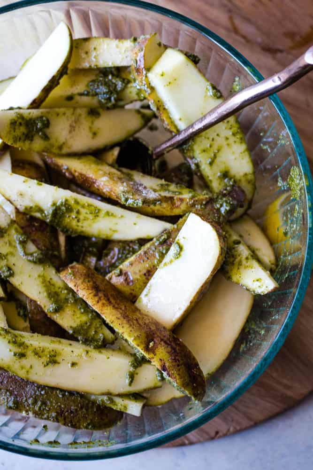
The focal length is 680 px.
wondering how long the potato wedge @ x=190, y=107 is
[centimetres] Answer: 9.8
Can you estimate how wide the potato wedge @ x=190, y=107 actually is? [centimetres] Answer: 3.0
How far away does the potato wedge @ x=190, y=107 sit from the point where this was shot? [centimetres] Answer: 36.0
